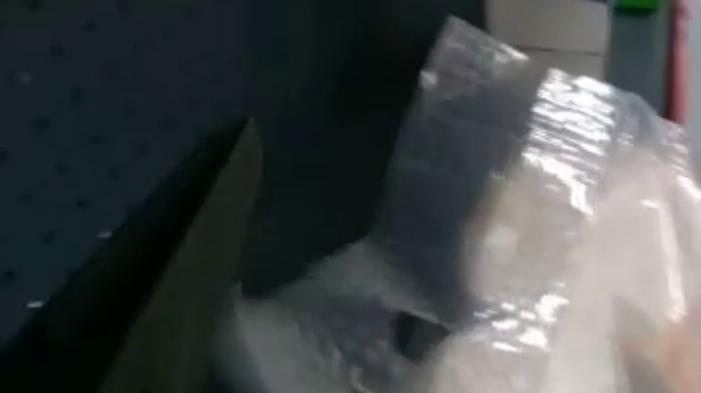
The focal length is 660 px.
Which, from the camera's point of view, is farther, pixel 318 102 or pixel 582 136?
pixel 318 102

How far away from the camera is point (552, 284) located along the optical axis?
15.0 cm

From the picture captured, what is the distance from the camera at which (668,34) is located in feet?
2.046

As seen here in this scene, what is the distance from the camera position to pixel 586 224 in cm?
15.8

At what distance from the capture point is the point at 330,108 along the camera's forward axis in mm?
580

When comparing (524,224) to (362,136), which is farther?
(362,136)

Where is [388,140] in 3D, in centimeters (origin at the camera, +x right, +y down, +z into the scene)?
(3.3, -4.7, 56.0)

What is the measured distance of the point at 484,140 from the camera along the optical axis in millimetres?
182

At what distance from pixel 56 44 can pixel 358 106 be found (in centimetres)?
30.4

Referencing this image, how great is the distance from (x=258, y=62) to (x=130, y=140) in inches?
4.95

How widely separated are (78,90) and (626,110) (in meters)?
0.276

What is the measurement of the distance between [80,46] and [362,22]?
1.029 feet

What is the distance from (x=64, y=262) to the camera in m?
0.362

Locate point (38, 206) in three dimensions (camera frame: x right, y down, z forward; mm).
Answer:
(-148, 4, 344)

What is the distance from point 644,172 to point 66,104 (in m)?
0.287

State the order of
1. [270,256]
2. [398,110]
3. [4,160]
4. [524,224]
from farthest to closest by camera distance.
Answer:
[398,110]
[270,256]
[4,160]
[524,224]

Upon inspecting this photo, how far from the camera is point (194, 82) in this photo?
425 millimetres

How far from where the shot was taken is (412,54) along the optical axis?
66.9 cm

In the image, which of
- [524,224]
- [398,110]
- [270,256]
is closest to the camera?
[524,224]

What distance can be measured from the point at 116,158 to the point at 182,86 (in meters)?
0.063

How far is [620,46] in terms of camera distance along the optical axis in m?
0.618

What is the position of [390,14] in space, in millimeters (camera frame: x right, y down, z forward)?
(41, -185, 659)
